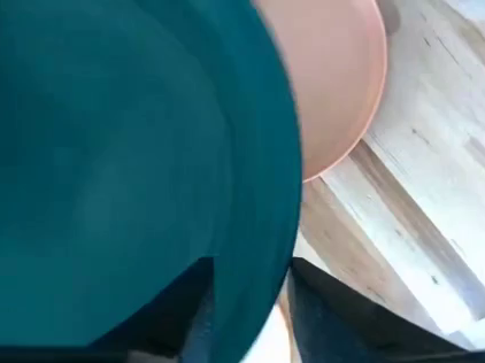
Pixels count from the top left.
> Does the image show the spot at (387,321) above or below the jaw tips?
below
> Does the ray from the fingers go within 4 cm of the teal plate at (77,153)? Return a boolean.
false
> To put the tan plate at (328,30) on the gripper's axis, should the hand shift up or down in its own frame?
up
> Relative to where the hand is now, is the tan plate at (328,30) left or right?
right
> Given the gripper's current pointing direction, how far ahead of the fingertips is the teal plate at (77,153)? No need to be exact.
5 cm
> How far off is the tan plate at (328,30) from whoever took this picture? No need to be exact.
28 cm
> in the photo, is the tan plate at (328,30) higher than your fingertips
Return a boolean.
true
